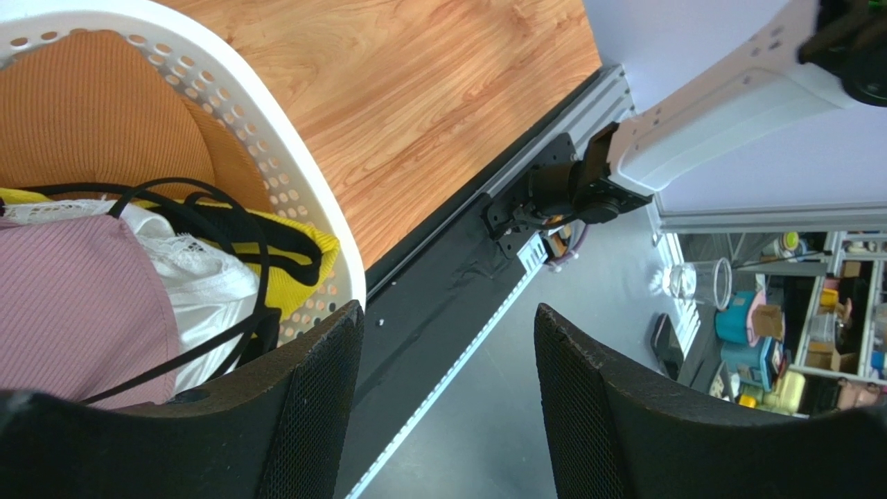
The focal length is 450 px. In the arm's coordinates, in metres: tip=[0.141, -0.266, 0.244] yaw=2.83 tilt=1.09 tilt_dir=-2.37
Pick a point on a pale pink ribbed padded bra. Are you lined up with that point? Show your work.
Pale pink ribbed padded bra: at (87, 319)
Where the gripper would land if it went straight down: (275, 288)
Gap right in the picture: about -0.089 m
Gap up in the picture: about -0.009 m
Picture right, in the arm's axes = (cos(yaw), sin(yaw)) = (cos(2.83), sin(2.83)) = (-0.952, 0.307)
Picture up, in the arm's axes = (-sin(yaw), cos(yaw)) = (-0.307, -0.952)
Move = gap right * picture right + gap up * picture up = -0.089 * (-0.952, 0.307) + (-0.009) * (-0.307, -0.952) = (0.087, -0.019) m
Goal = tip + move = (0.141, -0.266) + (0.087, -0.019) = (0.228, -0.285) m
Distance to move = sqrt(0.087^2 + (-0.019)^2) = 0.089 m
Lined up (within 0.02 m)? 0.089 >= 0.02, so no
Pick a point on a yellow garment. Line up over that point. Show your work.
Yellow garment: at (287, 292)
Where the gripper would land if it went straight down: (275, 288)
Gap right in the picture: about 0.007 m
Gap up in the picture: about -0.002 m
Picture right, in the arm's axes = (cos(yaw), sin(yaw)) = (cos(2.83), sin(2.83)) = (-0.952, 0.307)
Picture up, in the arm's axes = (-sin(yaw), cos(yaw)) = (-0.307, -0.952)
Move = gap right * picture right + gap up * picture up = 0.007 * (-0.952, 0.307) + (-0.002) * (-0.307, -0.952) = (-0.006, 0.004) m
Goal = tip + move = (0.141, -0.266) + (-0.006, 0.004) = (0.135, -0.262) m
Distance to move = sqrt((-0.006)^2 + 0.004^2) = 0.007 m
Already lined up (within 0.02 m)? 0.007 < 0.02, so yes
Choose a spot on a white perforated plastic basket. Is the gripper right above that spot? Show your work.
White perforated plastic basket: at (202, 66)
Where the gripper would land if it went straight down: (275, 288)
Gap right in the picture: about -0.041 m
Gap up in the picture: about 0.122 m
Picture right, in the arm's axes = (cos(yaw), sin(yaw)) = (cos(2.83), sin(2.83)) = (-0.952, 0.307)
Picture up, in the arm's axes = (-sin(yaw), cos(yaw)) = (-0.307, -0.952)
Move = gap right * picture right + gap up * picture up = -0.041 * (-0.952, 0.307) + 0.122 * (-0.307, -0.952) = (0.002, -0.129) m
Goal = tip + move = (0.141, -0.266) + (0.002, -0.129) = (0.143, -0.395) m
Distance to move = sqrt(0.002^2 + (-0.129)^2) = 0.129 m
Lined up (within 0.02 m)? 0.129 >= 0.02, so no
